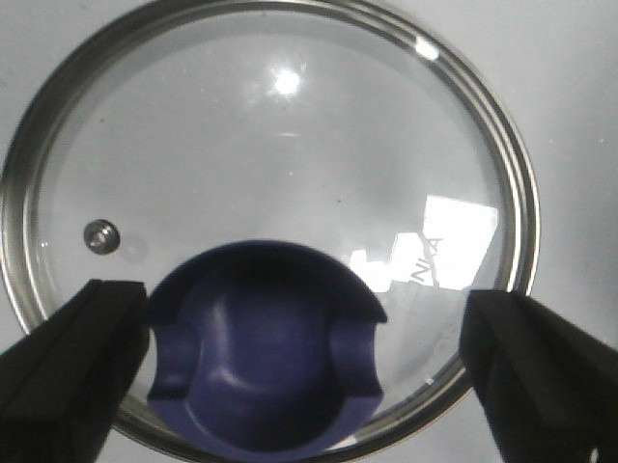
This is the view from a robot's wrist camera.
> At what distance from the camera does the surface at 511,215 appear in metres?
0.163
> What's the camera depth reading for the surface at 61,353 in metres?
0.080
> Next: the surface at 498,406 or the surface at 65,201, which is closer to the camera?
surface at 498,406
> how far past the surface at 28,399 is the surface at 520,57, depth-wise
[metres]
0.079
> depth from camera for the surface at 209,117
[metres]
0.150
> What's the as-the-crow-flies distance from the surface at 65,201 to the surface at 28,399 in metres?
0.100
